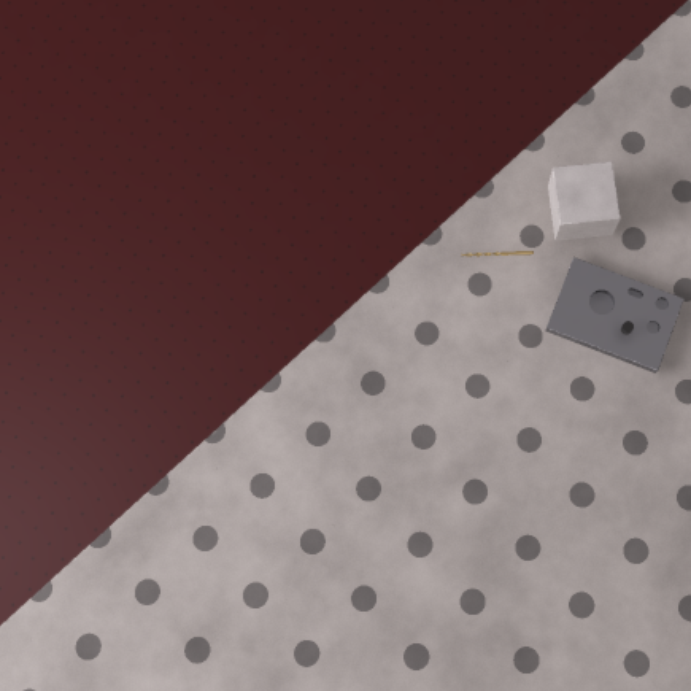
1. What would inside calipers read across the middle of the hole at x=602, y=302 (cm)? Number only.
2.0
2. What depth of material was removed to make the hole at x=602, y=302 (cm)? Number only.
0.9
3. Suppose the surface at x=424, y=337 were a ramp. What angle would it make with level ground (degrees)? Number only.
0
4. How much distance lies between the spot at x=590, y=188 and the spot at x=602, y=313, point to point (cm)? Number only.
10.1
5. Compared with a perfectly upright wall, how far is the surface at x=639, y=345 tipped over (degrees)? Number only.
90
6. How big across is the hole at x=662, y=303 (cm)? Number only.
1.0
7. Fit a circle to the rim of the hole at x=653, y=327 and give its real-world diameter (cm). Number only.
1.1
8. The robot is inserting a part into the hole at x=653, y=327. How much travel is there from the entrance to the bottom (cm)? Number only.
0.5
